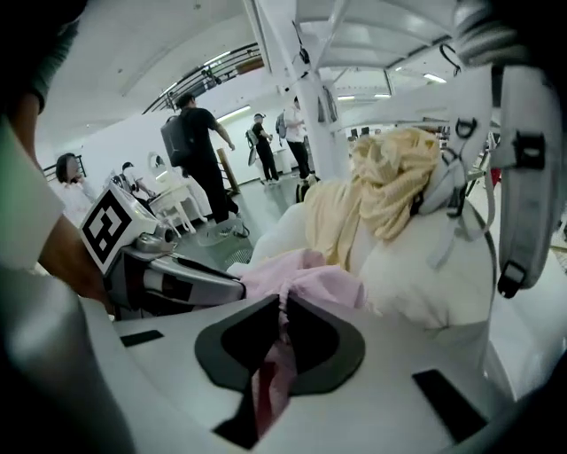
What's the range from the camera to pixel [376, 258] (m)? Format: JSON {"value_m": 0.258}
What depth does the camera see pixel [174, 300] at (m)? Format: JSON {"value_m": 0.096}
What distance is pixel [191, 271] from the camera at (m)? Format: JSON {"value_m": 0.115}
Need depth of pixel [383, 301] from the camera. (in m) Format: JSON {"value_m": 0.199}
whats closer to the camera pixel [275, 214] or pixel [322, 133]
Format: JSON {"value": "pixel [322, 133]"}
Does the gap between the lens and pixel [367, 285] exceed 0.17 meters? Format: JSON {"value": true}
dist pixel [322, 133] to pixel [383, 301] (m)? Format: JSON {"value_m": 1.008}
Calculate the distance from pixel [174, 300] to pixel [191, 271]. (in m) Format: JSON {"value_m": 0.033}
